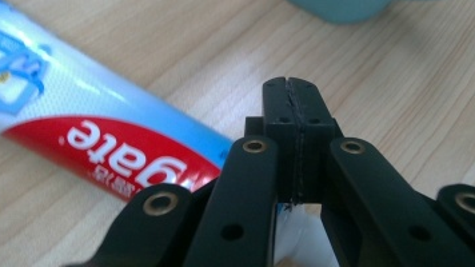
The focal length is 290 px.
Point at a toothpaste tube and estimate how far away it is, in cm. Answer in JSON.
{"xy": [64, 107], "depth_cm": 10.6}
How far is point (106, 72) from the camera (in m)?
0.122
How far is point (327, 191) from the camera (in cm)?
8.2
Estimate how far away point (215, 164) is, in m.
0.095
